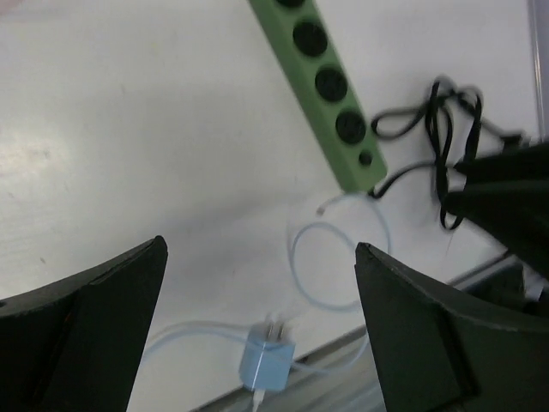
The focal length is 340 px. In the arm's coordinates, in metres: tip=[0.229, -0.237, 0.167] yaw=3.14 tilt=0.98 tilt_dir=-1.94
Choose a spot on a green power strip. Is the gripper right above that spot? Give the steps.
Green power strip: pixel (292, 25)
Spot straight below the gripper: (180, 228)
Error right in the image: about 0.087 m
Error up in the image: about 0.181 m
Image right, in the arm's axes = (cos(yaw), sin(yaw)) = (cos(3.14), sin(3.14)) = (-1.000, 0.002)
Image up, in the arm's axes = (-sin(yaw), cos(yaw)) = (-0.002, -1.000)
Move = error right * image right + error up * image up = 0.087 * (-1.000, 0.002) + 0.181 * (-0.002, -1.000) = (-0.087, -0.181) m
Goal = tip + move = (0.229, -0.237) + (-0.087, -0.181) = (0.142, -0.418) m
Distance to move = sqrt((-0.087)^2 + (-0.181)^2) = 0.201 m
Lined up (within 0.02 m)? 0.201 >= 0.02, so no
